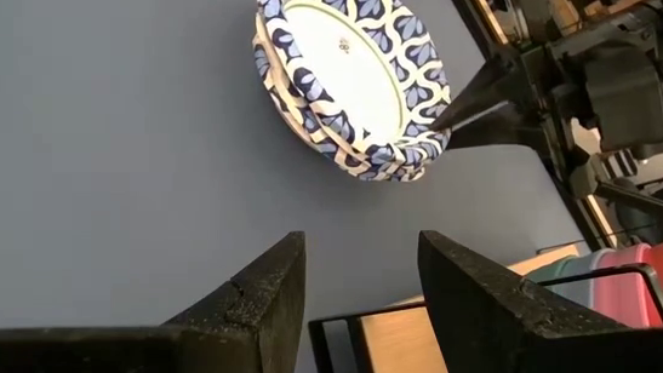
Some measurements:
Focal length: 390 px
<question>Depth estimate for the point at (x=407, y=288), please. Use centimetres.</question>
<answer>It's about 32.3 centimetres away.</answer>
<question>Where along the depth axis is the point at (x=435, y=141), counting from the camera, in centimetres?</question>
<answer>Roughly 29.9 centimetres.</answer>
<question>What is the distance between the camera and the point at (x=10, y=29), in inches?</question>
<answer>That's 7.4 inches.</answer>
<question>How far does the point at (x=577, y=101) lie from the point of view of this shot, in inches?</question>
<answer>10.6 inches.</answer>
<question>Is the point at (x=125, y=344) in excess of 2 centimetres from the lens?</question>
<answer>yes</answer>
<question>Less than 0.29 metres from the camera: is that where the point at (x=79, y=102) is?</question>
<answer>yes</answer>
